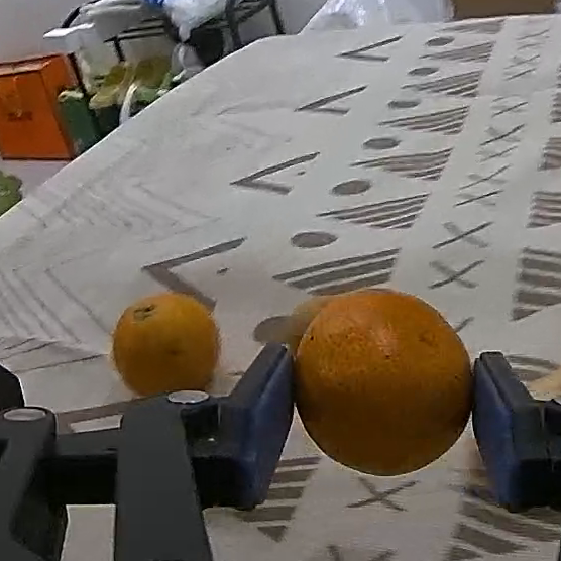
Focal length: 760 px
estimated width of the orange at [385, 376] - 1in
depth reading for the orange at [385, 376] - 5in
